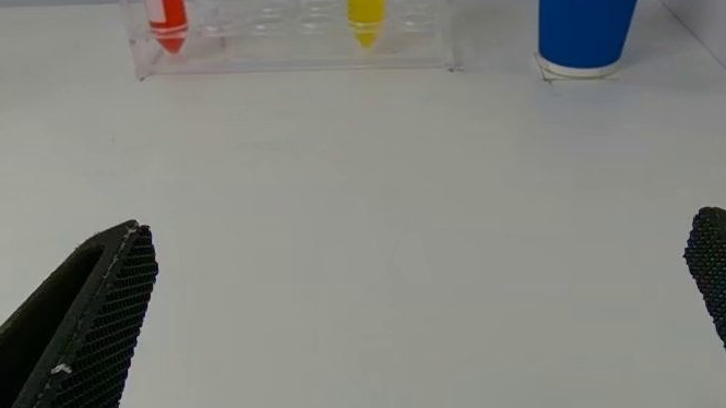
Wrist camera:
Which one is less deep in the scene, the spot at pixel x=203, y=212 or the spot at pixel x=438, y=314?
The spot at pixel x=438, y=314 is closer to the camera.
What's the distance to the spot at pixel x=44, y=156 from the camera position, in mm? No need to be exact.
Close to 444 mm.
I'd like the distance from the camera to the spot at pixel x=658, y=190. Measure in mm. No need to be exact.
391 mm from the camera.
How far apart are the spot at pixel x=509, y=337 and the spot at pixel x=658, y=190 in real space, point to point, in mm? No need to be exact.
It's about 150 mm.
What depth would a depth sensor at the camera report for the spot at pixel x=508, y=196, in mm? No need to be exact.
389 mm, roughly.
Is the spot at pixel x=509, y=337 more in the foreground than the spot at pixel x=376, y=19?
yep
